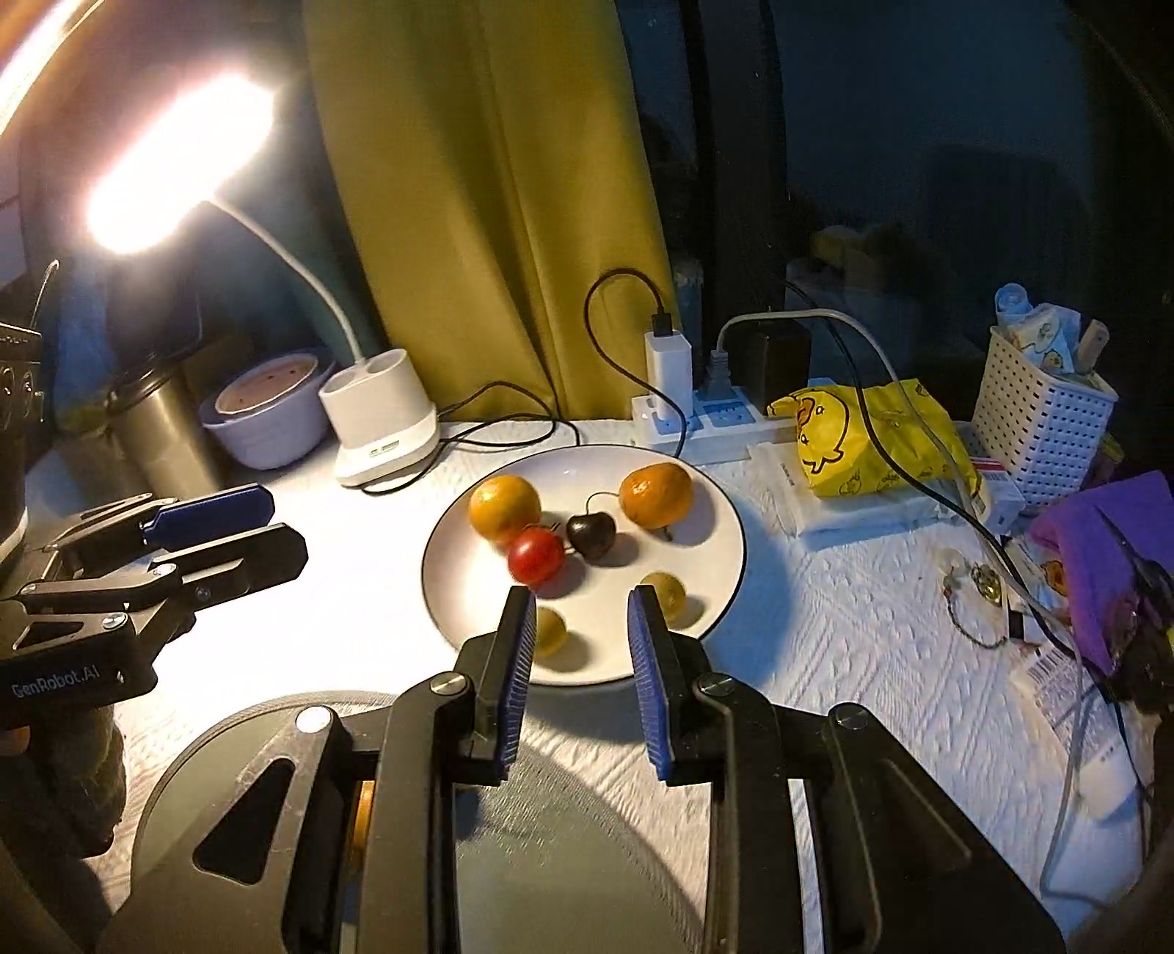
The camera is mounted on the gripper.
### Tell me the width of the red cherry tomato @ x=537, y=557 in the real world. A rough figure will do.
3 centimetres

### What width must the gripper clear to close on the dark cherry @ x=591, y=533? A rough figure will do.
3 centimetres

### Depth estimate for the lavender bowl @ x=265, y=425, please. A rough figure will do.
33 centimetres

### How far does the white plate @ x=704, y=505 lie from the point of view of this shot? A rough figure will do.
26 centimetres

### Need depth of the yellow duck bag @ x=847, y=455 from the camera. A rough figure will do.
23 centimetres

